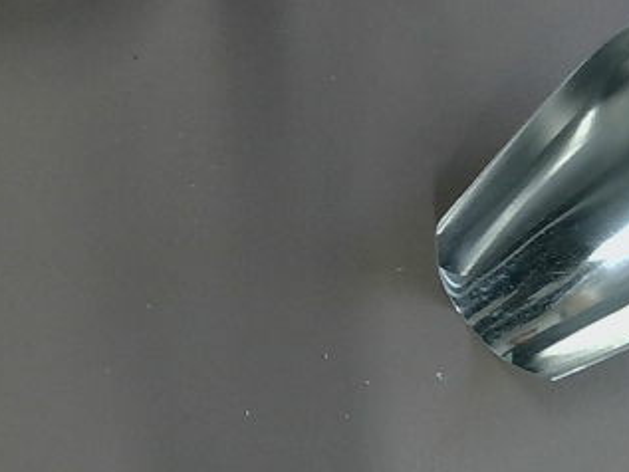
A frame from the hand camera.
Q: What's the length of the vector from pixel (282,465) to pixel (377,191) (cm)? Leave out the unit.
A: 11.1
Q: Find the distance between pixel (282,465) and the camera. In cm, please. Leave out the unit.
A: 35.3
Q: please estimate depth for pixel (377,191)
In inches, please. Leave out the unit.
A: 13.8
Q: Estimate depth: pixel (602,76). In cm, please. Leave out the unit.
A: 30.5
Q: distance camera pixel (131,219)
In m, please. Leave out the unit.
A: 0.366
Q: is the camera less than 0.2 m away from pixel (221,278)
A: no
